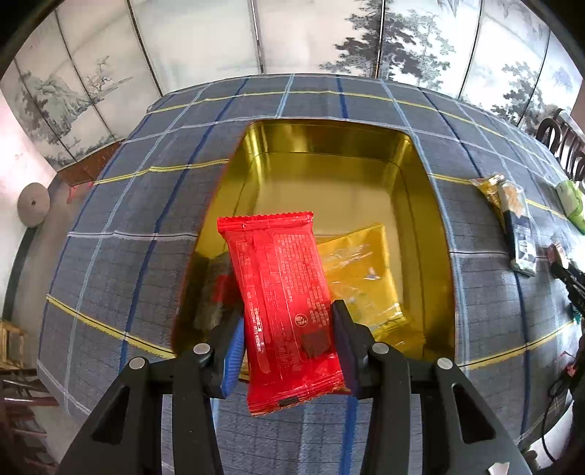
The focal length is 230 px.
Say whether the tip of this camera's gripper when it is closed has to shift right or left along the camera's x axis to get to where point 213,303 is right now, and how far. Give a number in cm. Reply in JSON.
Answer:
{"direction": "left", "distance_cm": 5.1}

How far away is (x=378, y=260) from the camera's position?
0.452ft

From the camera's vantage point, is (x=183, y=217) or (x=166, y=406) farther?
(x=183, y=217)

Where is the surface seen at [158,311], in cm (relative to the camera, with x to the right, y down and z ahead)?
(-12.0, 5.7, 17.2)

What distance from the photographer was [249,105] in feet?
1.086

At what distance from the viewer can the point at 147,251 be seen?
203 millimetres

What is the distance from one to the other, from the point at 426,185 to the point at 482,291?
0.120 m

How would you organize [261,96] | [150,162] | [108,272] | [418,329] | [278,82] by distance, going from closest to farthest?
[418,329] → [108,272] → [150,162] → [261,96] → [278,82]

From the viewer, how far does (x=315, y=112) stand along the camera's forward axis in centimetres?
30.5

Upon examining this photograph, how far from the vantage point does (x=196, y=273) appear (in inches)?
5.67

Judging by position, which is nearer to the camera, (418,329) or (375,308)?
(375,308)

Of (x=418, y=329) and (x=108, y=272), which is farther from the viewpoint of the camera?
(x=108, y=272)

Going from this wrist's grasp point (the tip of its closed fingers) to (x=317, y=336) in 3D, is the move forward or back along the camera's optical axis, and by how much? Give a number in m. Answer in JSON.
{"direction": "back", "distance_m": 0.027}

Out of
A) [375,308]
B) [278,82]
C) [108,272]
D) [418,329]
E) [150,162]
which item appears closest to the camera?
[375,308]

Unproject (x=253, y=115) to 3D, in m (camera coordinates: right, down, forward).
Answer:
(-0.061, -0.211, 0.310)

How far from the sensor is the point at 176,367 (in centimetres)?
6.4

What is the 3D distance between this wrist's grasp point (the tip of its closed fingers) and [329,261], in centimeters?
3.7

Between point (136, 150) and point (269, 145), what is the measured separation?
268mm

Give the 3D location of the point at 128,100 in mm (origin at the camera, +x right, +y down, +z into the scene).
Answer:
(-844, -767, 744)

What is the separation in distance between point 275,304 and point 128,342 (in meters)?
0.167

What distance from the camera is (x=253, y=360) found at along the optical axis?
97 millimetres

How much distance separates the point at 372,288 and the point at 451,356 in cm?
7.0

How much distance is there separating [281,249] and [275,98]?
0.354m

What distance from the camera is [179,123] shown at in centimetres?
32.9

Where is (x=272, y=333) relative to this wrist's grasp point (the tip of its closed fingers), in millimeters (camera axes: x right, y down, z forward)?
(-9, 6, -29)

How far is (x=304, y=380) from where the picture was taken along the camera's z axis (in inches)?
3.73

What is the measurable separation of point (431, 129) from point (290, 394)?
1.325 ft
